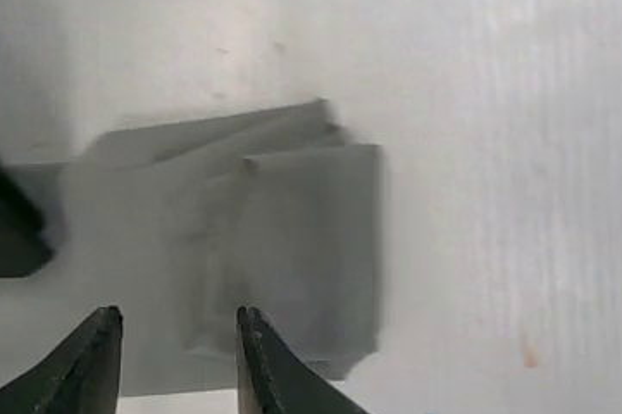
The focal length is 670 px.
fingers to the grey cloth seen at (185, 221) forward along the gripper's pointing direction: 0.06 meters.
